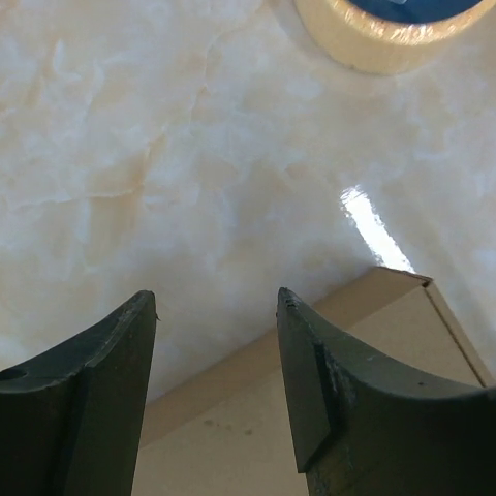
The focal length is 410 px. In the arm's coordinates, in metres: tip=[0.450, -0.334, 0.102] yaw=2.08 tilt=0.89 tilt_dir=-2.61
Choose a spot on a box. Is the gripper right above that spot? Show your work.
Box: pixel (217, 436)
Spot straight below the gripper: (220, 284)
Offset right in the image ≈ 0.000 m
Offset up in the image ≈ -0.062 m
Image right, in the arm's axes = (cos(yaw), sin(yaw)) = (cos(2.08), sin(2.08)) = (-0.487, 0.873)
Image up, in the arm's axes = (-sin(yaw), cos(yaw)) = (-0.873, -0.487)
Move = offset right × image right + offset up × image up = 0.000 × (-0.487, 0.873) + (-0.062) × (-0.873, -0.487) = (0.054, 0.030) m
Target = tip + move = (0.450, -0.334) + (0.054, 0.030) = (0.504, -0.304) m
Length of the move = √(0.054² + 0.030²) = 0.062 m
Lined up (within 0.02 m)? 0.062 ≥ 0.02, so no
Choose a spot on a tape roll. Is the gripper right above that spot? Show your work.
Tape roll: pixel (394, 40)
Spot straight below the gripper: (220, 284)
Offset right in the image ≈ 0.082 m
Offset up in the image ≈ 0.117 m
Image right, in the arm's axes = (cos(yaw), sin(yaw)) = (cos(2.08), sin(2.08)) = (-0.487, 0.873)
Image up, in the arm's axes = (-sin(yaw), cos(yaw)) = (-0.873, -0.487)
Move = offset right × image right + offset up × image up = 0.082 × (-0.487, 0.873) + 0.117 × (-0.873, -0.487) = (-0.142, 0.015) m
Target = tip + move = (0.450, -0.334) + (-0.142, 0.015) = (0.308, -0.319) m
Length of the move = √((-0.142)² + 0.015²) = 0.143 m
Lined up (within 0.02 m)? 0.143 ≥ 0.02, so no
